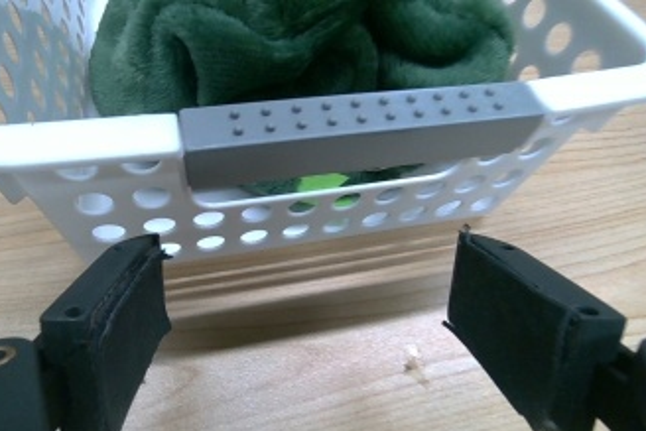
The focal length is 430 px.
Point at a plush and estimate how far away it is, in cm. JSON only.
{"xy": [186, 54], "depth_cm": 12.6}
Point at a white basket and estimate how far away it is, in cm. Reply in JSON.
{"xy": [85, 178], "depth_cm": 9.4}
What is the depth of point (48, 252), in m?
0.15
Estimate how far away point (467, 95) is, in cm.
9.3
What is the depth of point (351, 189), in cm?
12.5
